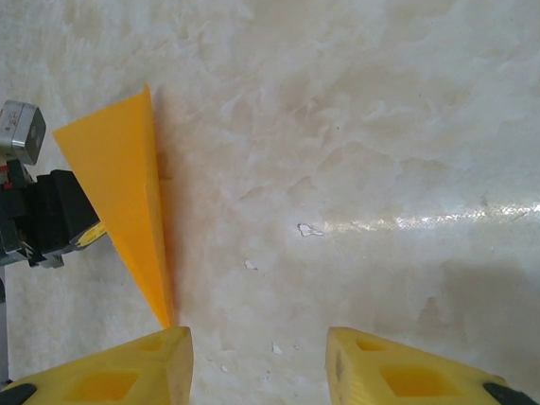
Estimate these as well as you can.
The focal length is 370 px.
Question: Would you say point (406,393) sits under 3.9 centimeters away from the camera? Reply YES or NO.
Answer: NO

